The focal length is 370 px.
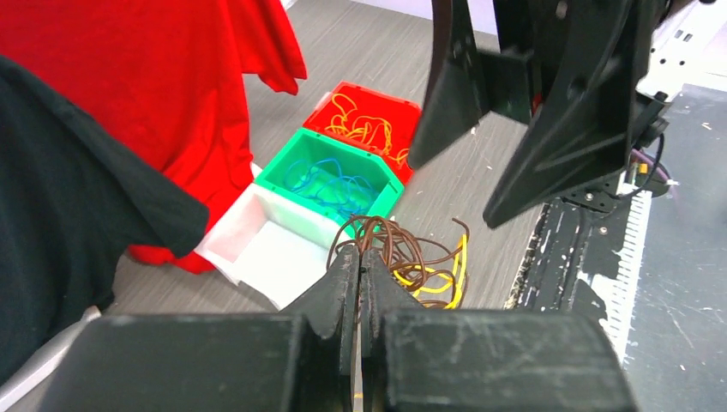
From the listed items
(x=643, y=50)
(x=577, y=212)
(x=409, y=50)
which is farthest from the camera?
(x=409, y=50)

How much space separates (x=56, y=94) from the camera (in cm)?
27.4

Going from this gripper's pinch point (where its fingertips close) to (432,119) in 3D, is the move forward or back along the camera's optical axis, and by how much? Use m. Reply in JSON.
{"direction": "forward", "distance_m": 0.102}

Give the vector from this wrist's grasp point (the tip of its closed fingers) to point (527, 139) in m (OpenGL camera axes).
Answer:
(0.084, 0.052, -0.033)

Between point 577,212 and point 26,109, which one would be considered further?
point 577,212

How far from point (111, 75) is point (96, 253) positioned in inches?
9.09

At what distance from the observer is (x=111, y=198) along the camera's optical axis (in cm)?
33.9

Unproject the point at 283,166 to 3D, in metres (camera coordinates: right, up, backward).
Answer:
(-0.120, 0.062, -0.557)

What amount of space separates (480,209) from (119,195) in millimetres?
460

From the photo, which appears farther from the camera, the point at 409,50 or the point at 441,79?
the point at 409,50

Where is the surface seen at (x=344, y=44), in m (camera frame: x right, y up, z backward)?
(-0.042, 0.362, -0.814)

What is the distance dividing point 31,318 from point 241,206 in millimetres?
251

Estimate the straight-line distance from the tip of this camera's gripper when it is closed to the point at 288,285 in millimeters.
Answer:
392

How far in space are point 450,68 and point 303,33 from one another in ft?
2.341

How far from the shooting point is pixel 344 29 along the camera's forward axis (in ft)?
2.771

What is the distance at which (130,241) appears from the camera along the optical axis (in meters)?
0.391

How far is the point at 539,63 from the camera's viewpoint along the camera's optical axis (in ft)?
0.700

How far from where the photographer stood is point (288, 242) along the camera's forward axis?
0.554 meters

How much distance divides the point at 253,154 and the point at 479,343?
666 millimetres

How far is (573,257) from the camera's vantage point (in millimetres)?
508

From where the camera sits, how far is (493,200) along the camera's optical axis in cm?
19.2

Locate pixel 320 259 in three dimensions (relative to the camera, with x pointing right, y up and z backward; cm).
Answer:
(-6.2, -7.3, -53.3)

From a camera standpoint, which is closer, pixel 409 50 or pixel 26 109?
pixel 26 109

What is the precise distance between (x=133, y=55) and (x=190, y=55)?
0.228 ft

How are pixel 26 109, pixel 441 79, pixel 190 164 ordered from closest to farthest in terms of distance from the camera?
1. pixel 441 79
2. pixel 26 109
3. pixel 190 164

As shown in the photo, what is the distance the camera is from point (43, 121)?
0.913 ft

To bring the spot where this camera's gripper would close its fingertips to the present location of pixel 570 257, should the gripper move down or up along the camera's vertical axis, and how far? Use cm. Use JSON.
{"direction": "down", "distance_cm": 4.9}
